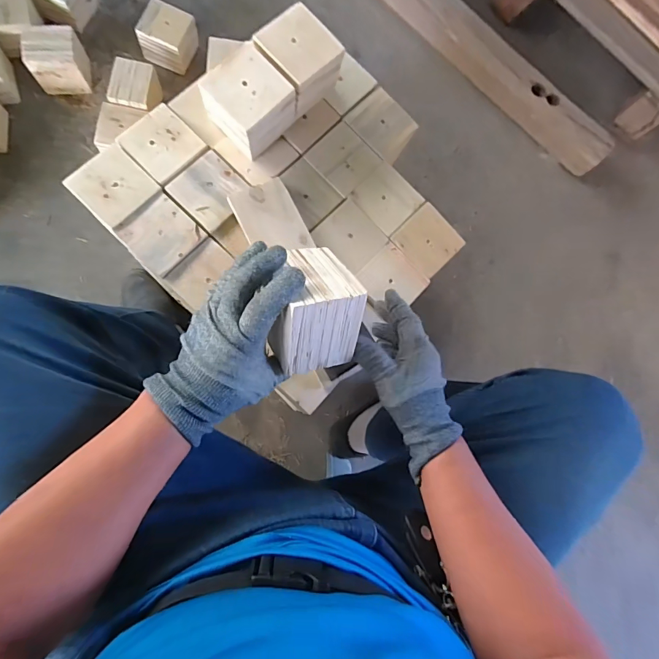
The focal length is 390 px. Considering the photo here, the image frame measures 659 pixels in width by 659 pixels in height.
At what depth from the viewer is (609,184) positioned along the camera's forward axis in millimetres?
1013

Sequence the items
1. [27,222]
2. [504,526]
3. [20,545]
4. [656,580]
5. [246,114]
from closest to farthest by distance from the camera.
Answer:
[20,545] → [504,526] → [246,114] → [27,222] → [656,580]

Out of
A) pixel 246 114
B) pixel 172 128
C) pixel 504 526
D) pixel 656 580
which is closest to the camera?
pixel 504 526

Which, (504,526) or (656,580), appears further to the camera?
(656,580)

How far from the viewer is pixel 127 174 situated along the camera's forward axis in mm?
548

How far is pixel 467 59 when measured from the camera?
950mm

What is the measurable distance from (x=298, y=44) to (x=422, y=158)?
0.493m

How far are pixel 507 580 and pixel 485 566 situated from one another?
0.019m

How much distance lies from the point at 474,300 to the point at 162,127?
737 mm

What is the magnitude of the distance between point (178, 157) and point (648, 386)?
1172 millimetres

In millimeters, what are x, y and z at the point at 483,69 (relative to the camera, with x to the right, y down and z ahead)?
(373, -627, 950)

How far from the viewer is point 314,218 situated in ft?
1.903

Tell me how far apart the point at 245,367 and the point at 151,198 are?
0.338 m

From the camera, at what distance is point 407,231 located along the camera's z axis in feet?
1.992

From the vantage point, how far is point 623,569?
3.035 feet

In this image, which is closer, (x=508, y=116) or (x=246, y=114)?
(x=246, y=114)

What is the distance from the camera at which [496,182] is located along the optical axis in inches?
38.72

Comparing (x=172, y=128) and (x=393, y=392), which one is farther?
(x=172, y=128)

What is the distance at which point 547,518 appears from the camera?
45.9 cm

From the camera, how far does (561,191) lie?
0.977 metres

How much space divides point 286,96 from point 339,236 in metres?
0.196

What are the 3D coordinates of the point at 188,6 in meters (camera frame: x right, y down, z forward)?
(-0.331, -0.757, 0.922)

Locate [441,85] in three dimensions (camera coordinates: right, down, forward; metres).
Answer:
(0.279, -0.608, 0.981)
